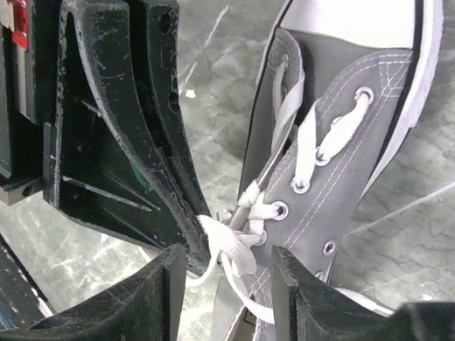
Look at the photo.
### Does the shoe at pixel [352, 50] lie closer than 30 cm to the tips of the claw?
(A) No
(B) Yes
(B)

